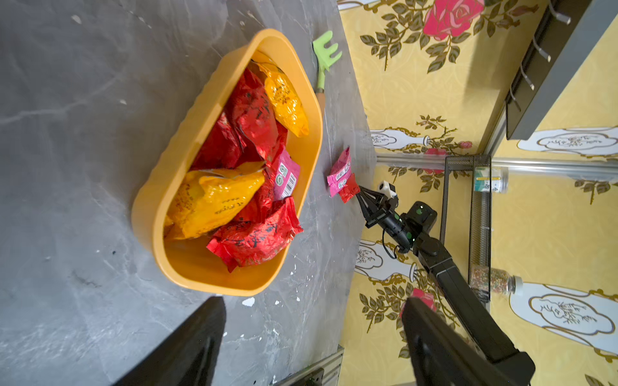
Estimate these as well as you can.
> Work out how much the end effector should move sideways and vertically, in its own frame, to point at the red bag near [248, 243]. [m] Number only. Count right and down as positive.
-0.065, 0.061
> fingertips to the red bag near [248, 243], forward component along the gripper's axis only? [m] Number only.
0.113
